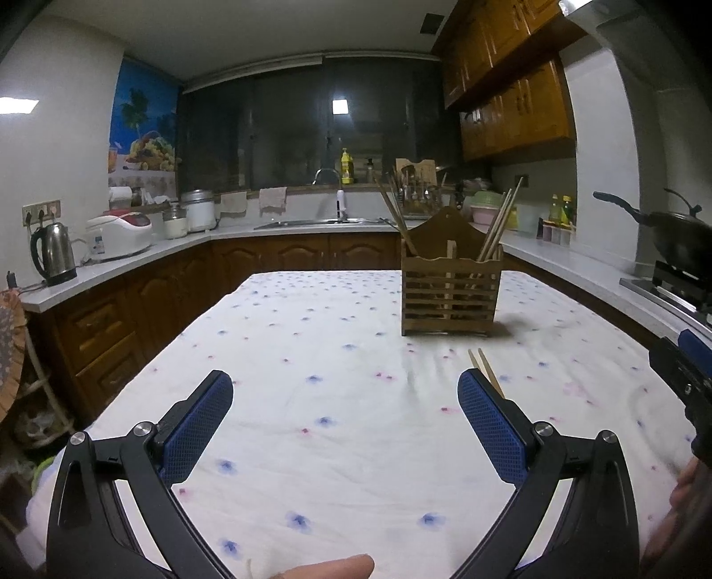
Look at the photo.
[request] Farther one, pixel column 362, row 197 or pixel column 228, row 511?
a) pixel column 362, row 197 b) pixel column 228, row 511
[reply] a) pixel column 362, row 197
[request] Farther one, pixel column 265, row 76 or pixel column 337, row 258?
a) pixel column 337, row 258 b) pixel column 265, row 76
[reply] b) pixel column 265, row 76
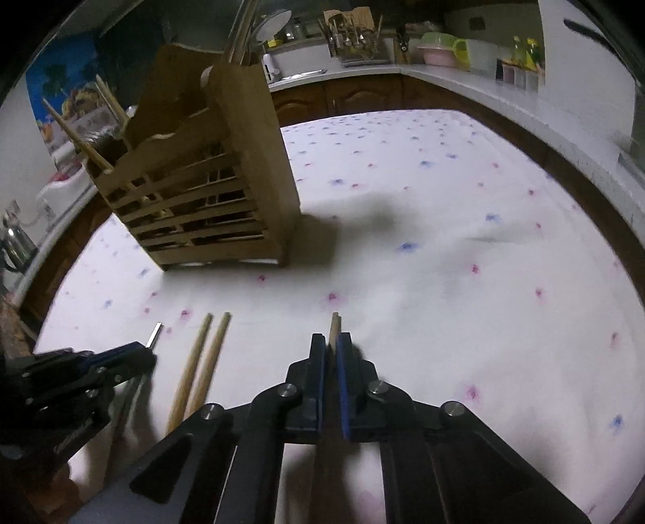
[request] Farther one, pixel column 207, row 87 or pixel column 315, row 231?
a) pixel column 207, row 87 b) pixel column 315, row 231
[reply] b) pixel column 315, row 231
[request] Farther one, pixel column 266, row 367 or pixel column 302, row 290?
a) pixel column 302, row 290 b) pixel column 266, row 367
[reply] a) pixel column 302, row 290
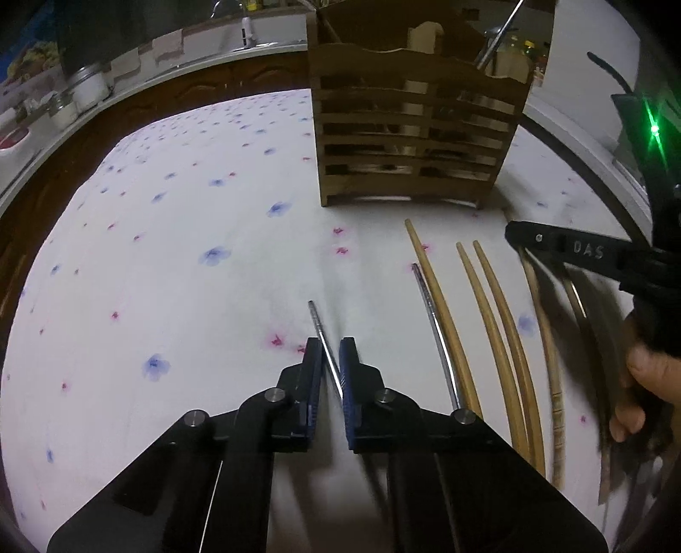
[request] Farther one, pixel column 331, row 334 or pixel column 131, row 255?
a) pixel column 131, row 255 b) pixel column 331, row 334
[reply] a) pixel column 131, row 255
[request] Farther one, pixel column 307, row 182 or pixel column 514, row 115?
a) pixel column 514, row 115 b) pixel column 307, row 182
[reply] b) pixel column 307, row 182
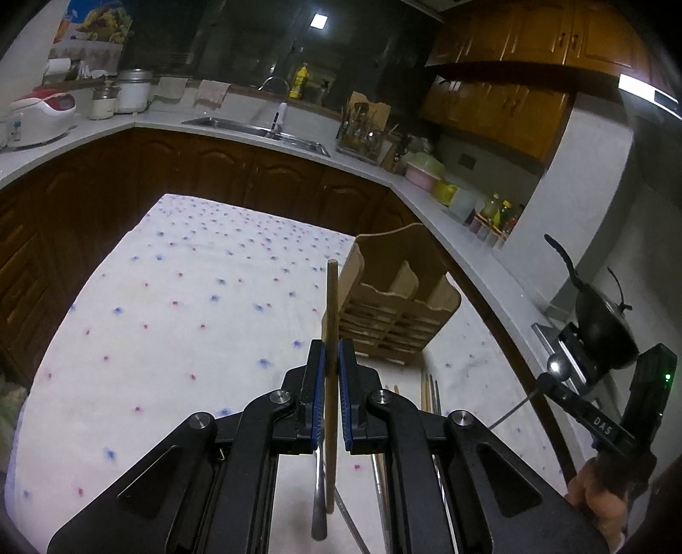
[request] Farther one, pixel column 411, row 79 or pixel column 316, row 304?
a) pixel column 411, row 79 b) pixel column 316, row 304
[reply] a) pixel column 411, row 79
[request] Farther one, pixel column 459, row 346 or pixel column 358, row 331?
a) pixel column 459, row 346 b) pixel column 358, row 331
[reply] a) pixel column 459, row 346
